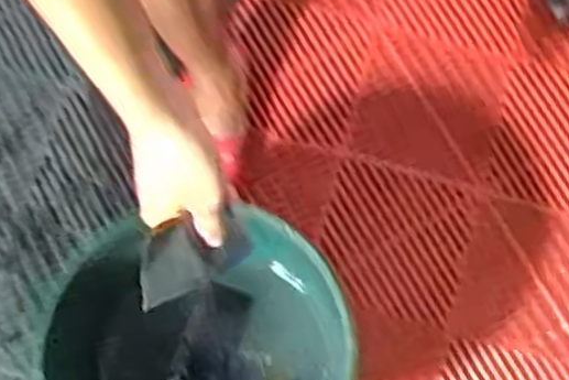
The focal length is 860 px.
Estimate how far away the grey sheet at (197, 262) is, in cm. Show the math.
Edge pixels: (139, 284), (246, 236)
Physical size ≈ 8.9 cm
Size in pixels = √((246 - 139)² + (284 - 236)²) = 117 px
Depth = focal length × physical size / size in pixels = 860 × 8.9 / 117 = 65.4 cm
